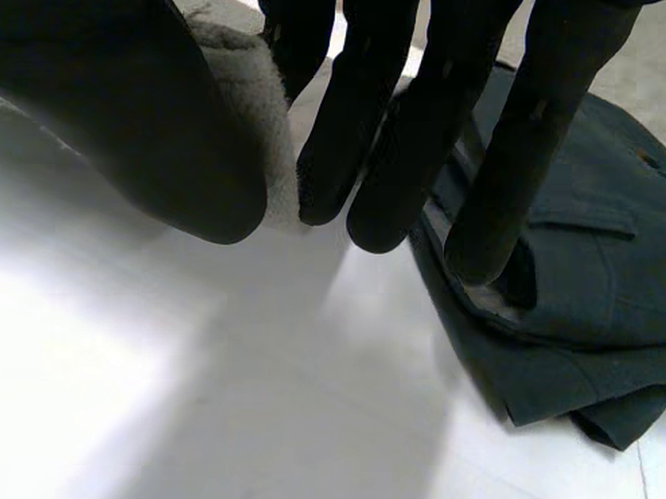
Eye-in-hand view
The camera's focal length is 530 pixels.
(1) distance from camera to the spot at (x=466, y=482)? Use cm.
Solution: 18.1 centimeters.
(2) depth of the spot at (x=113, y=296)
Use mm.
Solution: 184 millimeters.
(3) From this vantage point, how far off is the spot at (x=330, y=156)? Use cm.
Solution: 13.5 centimeters.
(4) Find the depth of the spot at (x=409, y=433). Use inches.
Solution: 7.4 inches.
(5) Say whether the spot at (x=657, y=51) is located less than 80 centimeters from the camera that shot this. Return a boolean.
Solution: True
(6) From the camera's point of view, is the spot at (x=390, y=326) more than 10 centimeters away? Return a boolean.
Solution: True
